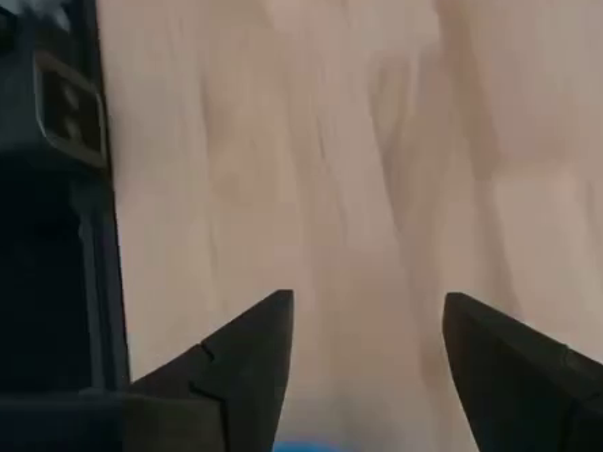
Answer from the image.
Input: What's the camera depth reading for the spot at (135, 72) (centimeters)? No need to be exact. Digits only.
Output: 27
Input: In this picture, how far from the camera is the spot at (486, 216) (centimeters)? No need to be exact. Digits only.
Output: 22
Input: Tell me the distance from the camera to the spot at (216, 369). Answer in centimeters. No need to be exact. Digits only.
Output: 7
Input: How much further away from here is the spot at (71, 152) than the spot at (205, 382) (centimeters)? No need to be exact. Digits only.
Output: 17
